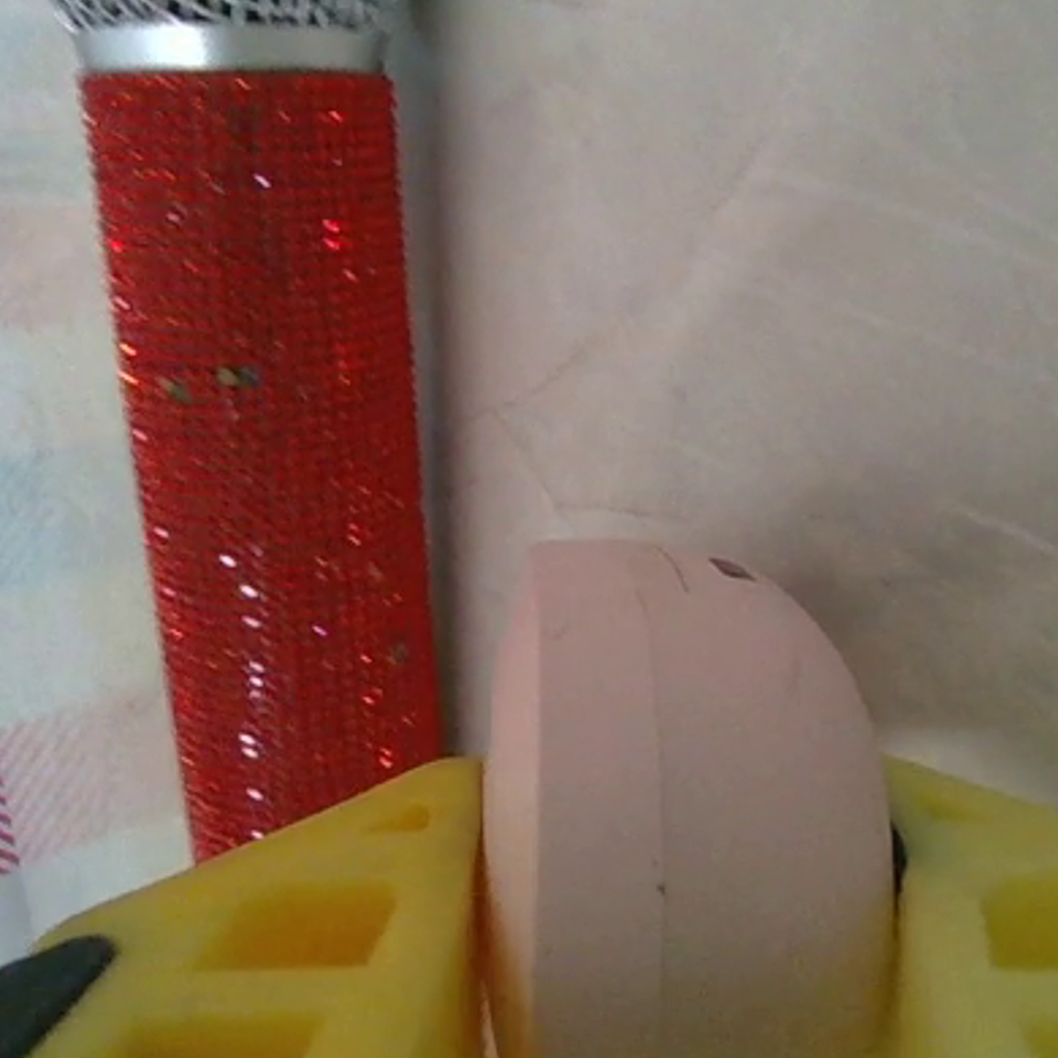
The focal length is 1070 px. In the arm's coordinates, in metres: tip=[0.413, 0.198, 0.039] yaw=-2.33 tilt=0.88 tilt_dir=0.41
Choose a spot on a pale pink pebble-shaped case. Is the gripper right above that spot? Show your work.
Pale pink pebble-shaped case: at (679, 820)
Going straight down, the gripper lands at: (859, 730)
Offset right in the image ≈ 0.018 m (measured parallel to the ground, though from here the point appears left of the landing spot)
Offset up in the image ≈ 0.013 m (measured parallel to the ground, though from here the point appears below the landing spot)
Image right, in the arm's axes = (cos(yaw), sin(yaw)) = (cos(-2.33), sin(-2.33)) = (-0.688, -0.725)
Image up, in the arm's axes = (-sin(yaw), cos(yaw)) = (0.725, -0.688)
Move = offset right × image right + offset up × image up = 0.018 × (-0.688, -0.725) + 0.013 × (0.725, -0.688) = (-0.003, -0.022) m
Target = tip + move = (0.413, 0.198) + (-0.003, -0.022) = (0.410, 0.176) m
Distance to move = √((-0.003)² + (-0.022)²) = 0.022 m
Lined up (within 0.02 m)? 0.022 ≥ 0.02, so no
